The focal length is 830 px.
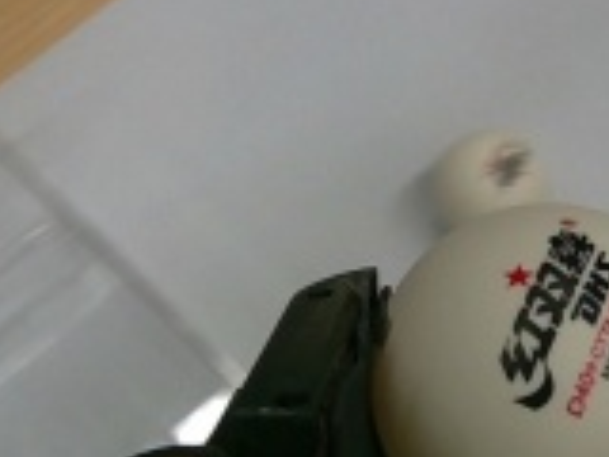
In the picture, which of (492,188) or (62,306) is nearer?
(492,188)

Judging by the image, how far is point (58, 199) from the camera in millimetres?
335

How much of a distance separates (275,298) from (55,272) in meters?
0.081

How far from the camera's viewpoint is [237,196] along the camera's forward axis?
0.326 metres

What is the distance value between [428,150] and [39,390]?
16.5 centimetres

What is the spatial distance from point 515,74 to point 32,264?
19.8cm

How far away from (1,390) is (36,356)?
16 millimetres

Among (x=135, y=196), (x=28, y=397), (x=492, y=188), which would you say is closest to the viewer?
(x=492, y=188)

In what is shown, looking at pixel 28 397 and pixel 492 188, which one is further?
pixel 28 397

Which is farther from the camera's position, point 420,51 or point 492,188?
point 420,51

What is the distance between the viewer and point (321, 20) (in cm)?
35.5

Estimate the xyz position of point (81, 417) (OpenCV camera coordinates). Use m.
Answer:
(-0.075, 0.065, 0.297)

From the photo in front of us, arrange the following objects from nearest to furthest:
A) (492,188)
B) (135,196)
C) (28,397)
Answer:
(492,188), (28,397), (135,196)

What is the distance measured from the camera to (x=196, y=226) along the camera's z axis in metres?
0.322

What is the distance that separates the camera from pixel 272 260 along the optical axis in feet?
1.024

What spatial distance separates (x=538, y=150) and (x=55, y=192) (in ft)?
0.605

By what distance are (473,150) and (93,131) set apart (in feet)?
0.502

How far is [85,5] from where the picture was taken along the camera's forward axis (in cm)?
38.8

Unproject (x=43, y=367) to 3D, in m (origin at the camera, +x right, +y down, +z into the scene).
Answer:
(-0.089, 0.049, 0.307)

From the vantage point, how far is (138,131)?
1.127ft

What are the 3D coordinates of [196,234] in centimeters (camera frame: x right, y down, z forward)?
(-3.8, 0.3, 32.1)

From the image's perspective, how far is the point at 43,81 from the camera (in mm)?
359

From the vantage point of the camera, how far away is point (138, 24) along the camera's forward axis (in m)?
0.365
